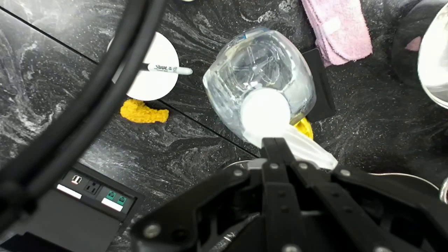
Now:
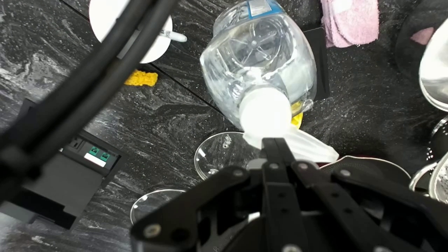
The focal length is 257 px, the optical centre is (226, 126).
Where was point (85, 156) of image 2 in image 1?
[102, 201]
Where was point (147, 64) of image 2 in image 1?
[158, 102]
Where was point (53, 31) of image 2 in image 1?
[74, 82]
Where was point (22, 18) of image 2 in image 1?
[48, 74]
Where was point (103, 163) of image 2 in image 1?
[119, 208]
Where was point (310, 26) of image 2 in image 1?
[306, 49]
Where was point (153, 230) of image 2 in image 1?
on the gripper
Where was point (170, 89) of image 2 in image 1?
[181, 124]
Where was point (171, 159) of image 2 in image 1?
hidden
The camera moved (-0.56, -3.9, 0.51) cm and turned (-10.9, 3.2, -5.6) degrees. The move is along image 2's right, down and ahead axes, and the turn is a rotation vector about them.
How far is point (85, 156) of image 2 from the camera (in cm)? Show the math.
Same point in image 1: (102, 201)
Lens distortion: small
Without the rotation = (102, 201) rotated by (10.9, -3.2, 5.6) degrees = (84, 139)
Shift in y = 139 - 156 = -17 px
Pixels from centre = 139 - 126 = 13 px
Depth = (focal length × move down - pixels from centre × move ahead) / shift = (257 × (-3.9) - 13 × 0.51) / (-17) = (-1002.3 - 6.63) / (-17) = -1008.93 / (-17) = 59.3 cm
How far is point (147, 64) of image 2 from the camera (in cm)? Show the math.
Same point in image 1: (158, 102)
Lens distortion: small
Without the rotation = (158, 102) rotated by (10.9, -3.2, 5.6) degrees = (145, 43)
Shift in y = 43 - 64 = -21 px
Pixels from centre = 43 - 126 = -83 px
Depth = (focal length × move down - pixels from centre × move ahead) / shift = (257 × (-3.9) - (-83) × 0.51) / (-21) = (-1002.3 - (-42.33)) / (-21) = -959.97 / (-21) = 45.7 cm
